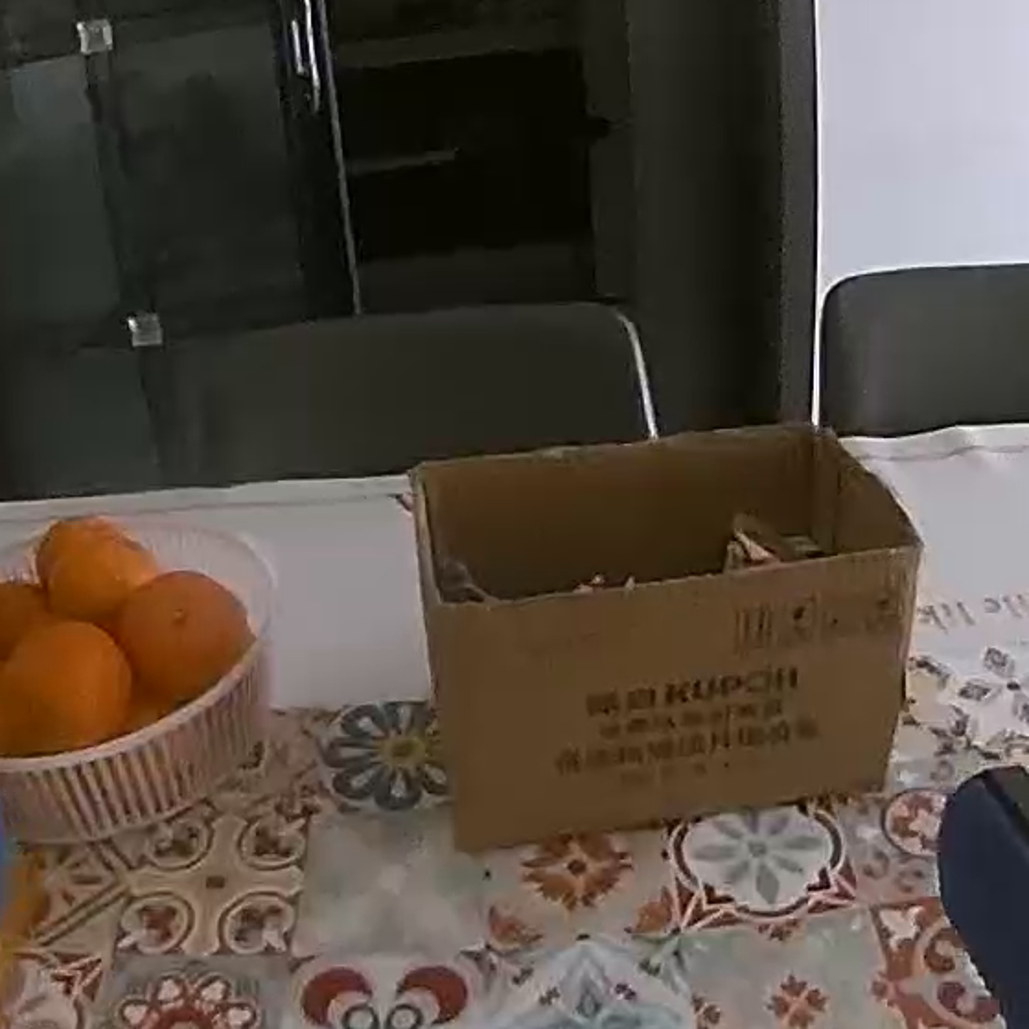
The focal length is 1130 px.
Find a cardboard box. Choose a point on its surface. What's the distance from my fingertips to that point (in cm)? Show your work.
Where the fingertips would meet: at (469, 750), depth ≈ 13.1 cm
Cardboard box: at (672, 694), depth ≈ 51.0 cm
Ahead = object depth - fingertip depth = 51.0 - 13.1 = 37.9 cm
Right of the fingertips ≈ 9.3 cm
Down from the fingertips ≈ 7.6 cm
Straight-line distance = √(ahead² + right² + down²) = √(37.9² + 9.3² + 7.6²) = 39.8 cm
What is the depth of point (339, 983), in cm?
48.0
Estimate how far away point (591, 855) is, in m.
0.543
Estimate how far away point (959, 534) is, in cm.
77.0
